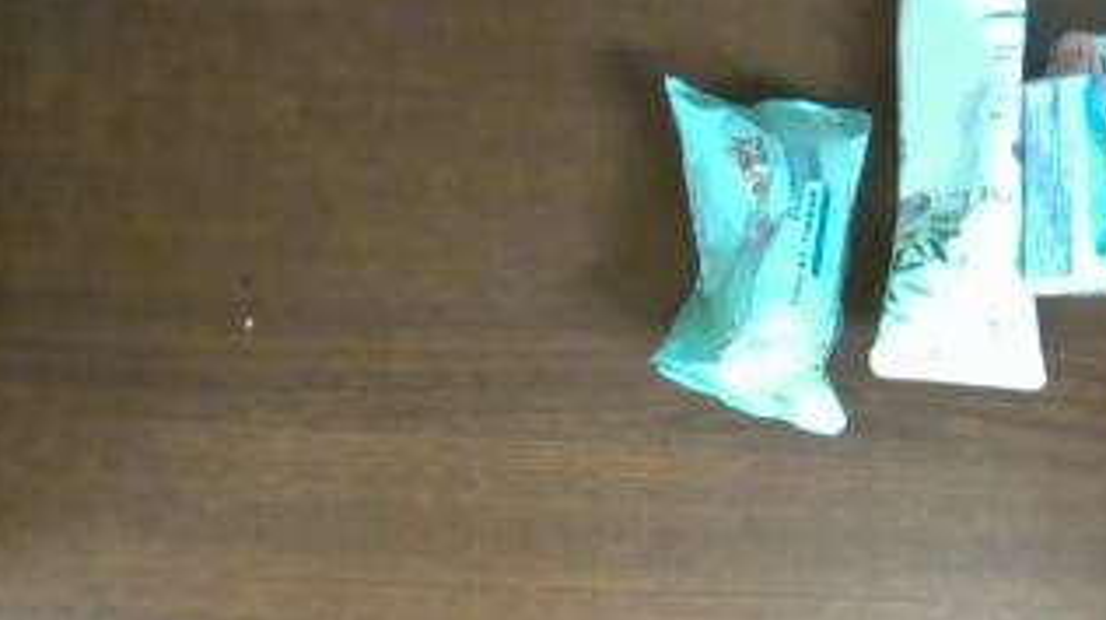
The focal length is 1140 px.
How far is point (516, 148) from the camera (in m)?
0.425
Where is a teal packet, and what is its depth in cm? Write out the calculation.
Position in the image: (775, 152)
Endpoints: (742, 412), (768, 101)
Size in the image = √((768 − 742)² + (412 − 101)²) = 312 px
Real size ≈ 11.3 cm
Distance from the camera = focal length × real size / size in the image = 1140 × 11.3 / 312 = 41.3 cm
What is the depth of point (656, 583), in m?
0.427
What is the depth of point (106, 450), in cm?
40.1
